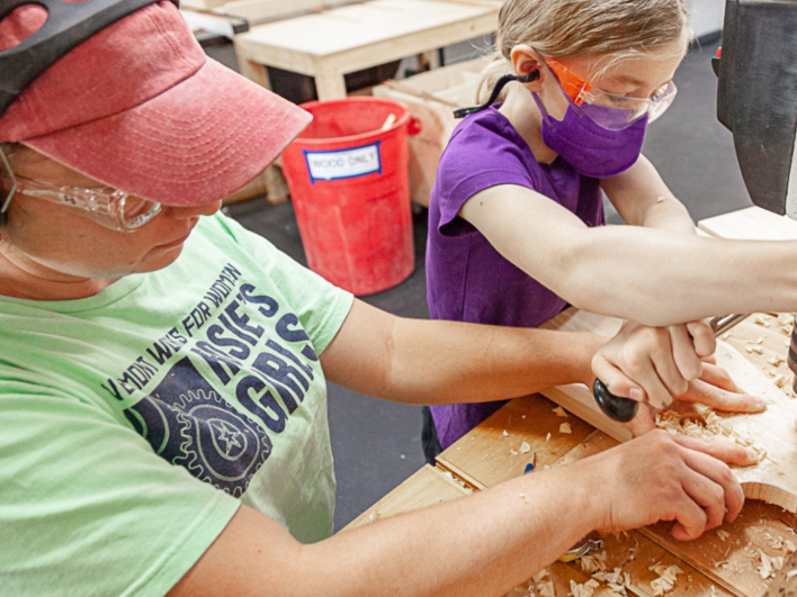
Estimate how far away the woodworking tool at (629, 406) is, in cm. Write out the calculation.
Edge pixels: (593, 398), (748, 315)
Actual span across the view ≈ 22.8 cm
Span in the image = √((748 - 593)² + (398 - 315)²) = 176 px
Focal length ≈ 670 px
Depth = focal length · actual span / span in the image = 670 · 22.8 / 176 = 86.8 cm
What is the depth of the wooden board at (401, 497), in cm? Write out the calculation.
Edge pixels: (342, 529), (472, 491)
Actual span across the view ≈ 19.5 cm
Span in the image = √((472 - 342)² + (529 - 491)²) = 135 px
Depth = focal length · actual span / span in the image = 670 · 19.5 / 135 = 96.8 cm
